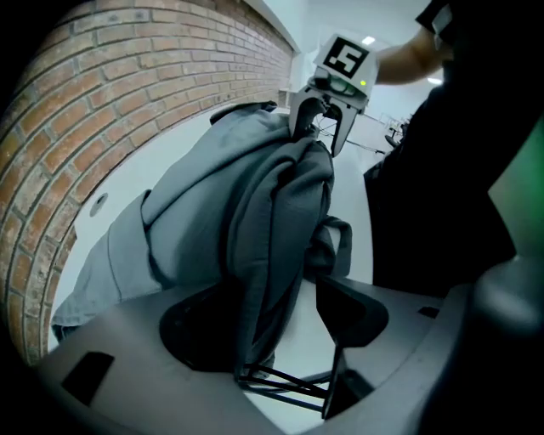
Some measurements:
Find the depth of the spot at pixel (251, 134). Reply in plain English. Looking through the camera, the spot at pixel (251, 134) is about 174 millimeters away.
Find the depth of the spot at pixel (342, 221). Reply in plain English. Looking through the camera, the spot at pixel (342, 221) is about 153 millimeters away.
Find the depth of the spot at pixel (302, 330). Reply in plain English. Looking through the camera, the spot at pixel (302, 330) is about 91 millimeters away.
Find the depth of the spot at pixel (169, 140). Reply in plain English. Looking through the camera, the spot at pixel (169, 140) is about 274 millimeters away.
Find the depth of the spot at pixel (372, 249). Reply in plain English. Looking through the camera, the spot at pixel (372, 249) is about 144 millimeters away.
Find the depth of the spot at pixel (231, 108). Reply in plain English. Looking through the camera, the spot at pixel (231, 108) is about 198 millimeters away.
